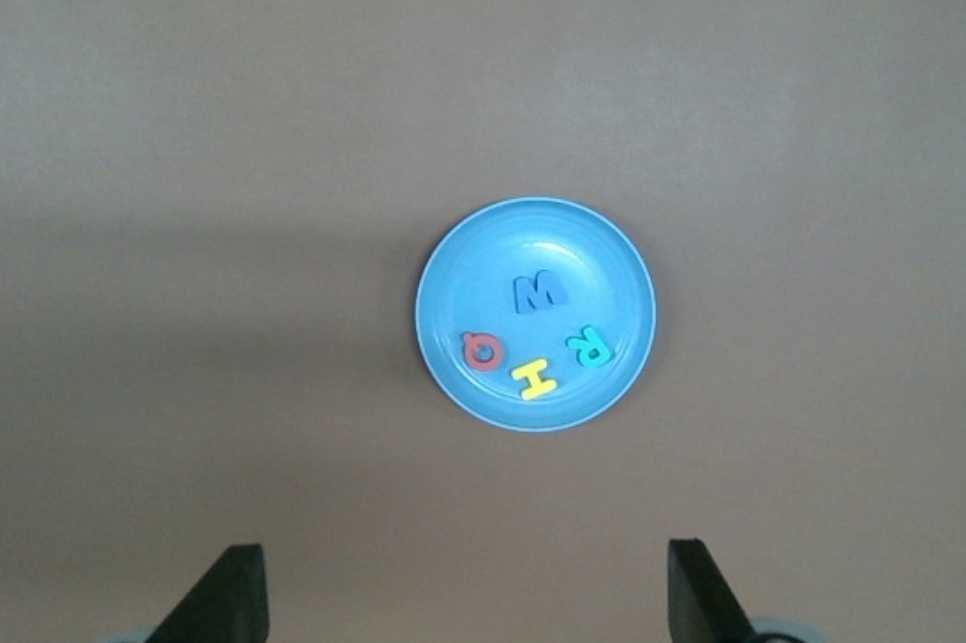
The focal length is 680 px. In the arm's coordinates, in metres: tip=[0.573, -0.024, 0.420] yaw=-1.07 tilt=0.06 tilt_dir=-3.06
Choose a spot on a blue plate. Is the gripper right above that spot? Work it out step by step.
Blue plate: at (535, 300)
Where the gripper would land: (507, 288)
Error right in the image ≈ 0.023 m
Error up in the image ≈ -0.009 m
Image right, in the arm's axes = (cos(yaw), sin(yaw)) = (cos(-1.07), sin(-1.07)) = (0.480, -0.877)
Image up, in the arm's axes = (-sin(yaw), cos(yaw)) = (0.877, 0.480)
Move = error right × image right + error up × image up = 0.023 × (0.480, -0.877) + (-0.009) × (0.877, 0.480) = (0.003, -0.024) m
Goal = tip + move = (0.573, -0.024) + (0.003, -0.024) = (0.576, -0.048) m
Distance to move = √(0.003² + (-0.024)²) = 0.024 m
Lined up (within 0.02 m)? 0.024 ≥ 0.02, so no
